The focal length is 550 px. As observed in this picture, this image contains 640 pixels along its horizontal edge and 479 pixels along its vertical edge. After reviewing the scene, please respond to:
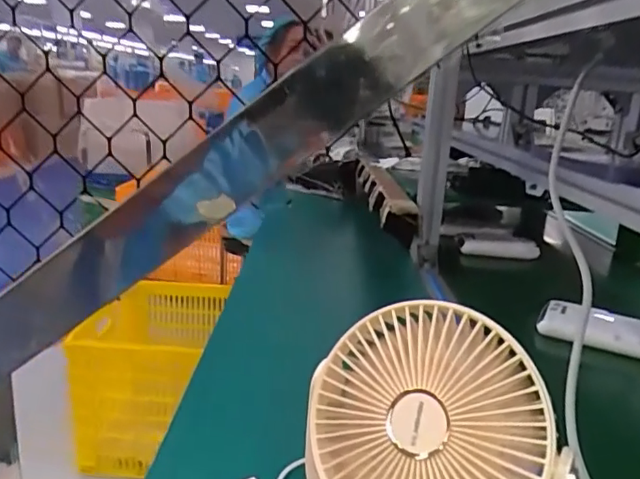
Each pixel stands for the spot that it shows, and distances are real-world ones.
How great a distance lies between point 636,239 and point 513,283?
0.804ft

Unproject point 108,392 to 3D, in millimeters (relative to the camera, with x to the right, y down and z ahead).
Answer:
(-529, 382, 1363)

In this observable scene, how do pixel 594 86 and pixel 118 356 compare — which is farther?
pixel 118 356

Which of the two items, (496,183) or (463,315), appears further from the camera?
(496,183)

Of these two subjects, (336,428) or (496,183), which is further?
(496,183)

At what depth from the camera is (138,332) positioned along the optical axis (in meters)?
1.803

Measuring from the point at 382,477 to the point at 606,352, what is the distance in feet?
1.626

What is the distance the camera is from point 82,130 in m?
0.199

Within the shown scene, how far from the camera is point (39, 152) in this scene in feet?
0.662

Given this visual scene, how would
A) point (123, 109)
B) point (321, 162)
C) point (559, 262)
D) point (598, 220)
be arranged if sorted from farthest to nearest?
point (321, 162) → point (598, 220) → point (559, 262) → point (123, 109)

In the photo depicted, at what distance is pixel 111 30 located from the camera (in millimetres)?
190

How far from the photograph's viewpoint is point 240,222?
5.662 feet

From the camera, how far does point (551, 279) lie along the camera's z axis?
42.19 inches

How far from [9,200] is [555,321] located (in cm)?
68.7

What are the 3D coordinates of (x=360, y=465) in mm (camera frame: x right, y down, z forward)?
(25, 140, 338)

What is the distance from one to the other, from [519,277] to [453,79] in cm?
47.4

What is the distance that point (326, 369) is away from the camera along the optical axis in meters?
0.364

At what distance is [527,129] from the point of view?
90.0cm

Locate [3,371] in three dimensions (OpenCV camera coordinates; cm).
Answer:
(-11.6, 4.9, 20.1)

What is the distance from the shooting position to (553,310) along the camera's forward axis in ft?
2.449

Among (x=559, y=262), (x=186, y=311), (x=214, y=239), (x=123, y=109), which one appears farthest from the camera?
(x=214, y=239)

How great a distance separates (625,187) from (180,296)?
1.394 metres

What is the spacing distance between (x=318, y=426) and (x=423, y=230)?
0.615m
